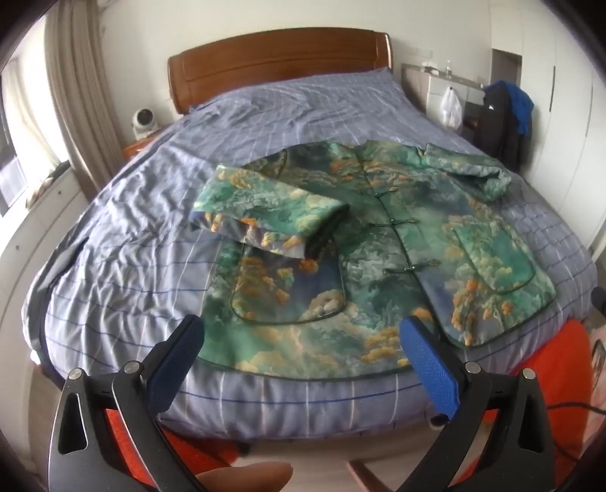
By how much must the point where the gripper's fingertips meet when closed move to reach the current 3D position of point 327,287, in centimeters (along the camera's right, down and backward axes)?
(3.3, 1.2, -16.4)

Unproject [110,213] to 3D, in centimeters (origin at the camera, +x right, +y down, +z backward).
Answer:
(-57.3, -11.3, -52.4)

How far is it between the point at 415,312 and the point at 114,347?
43.0 cm

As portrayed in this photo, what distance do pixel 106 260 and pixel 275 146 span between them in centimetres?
60.0

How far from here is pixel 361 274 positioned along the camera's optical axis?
0.304m

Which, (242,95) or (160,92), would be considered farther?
(160,92)

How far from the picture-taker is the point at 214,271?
345 millimetres

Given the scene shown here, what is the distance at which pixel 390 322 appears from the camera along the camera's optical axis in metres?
0.249

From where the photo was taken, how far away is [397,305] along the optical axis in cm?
26.3

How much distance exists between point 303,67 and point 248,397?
2.005m

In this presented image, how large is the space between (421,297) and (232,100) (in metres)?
1.582

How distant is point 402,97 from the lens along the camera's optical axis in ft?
4.223

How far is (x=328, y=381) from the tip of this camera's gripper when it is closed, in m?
0.135

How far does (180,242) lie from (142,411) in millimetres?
406

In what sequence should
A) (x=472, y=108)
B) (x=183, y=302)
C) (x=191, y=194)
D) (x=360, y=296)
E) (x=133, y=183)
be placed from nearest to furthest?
(x=360, y=296) → (x=183, y=302) → (x=191, y=194) → (x=133, y=183) → (x=472, y=108)

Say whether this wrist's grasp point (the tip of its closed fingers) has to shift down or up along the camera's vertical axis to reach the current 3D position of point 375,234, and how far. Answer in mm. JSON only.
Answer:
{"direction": "up", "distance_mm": 60}

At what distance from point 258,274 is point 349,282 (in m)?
0.121

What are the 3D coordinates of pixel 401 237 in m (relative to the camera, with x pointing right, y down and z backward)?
(0.157, -0.022, -0.344)

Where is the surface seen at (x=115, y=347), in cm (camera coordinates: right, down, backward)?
(-28.6, 14.8, -25.3)

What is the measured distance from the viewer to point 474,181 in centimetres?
45.3

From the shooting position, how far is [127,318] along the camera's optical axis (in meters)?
0.297

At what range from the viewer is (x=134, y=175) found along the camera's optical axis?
2.151 feet

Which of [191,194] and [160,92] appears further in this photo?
[160,92]

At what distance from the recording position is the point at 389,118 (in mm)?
947

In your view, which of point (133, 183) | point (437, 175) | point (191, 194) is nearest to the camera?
point (437, 175)

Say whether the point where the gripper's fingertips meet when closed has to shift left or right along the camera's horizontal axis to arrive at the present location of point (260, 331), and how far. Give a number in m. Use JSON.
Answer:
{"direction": "left", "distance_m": 0.047}

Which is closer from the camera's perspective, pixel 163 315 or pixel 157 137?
pixel 163 315
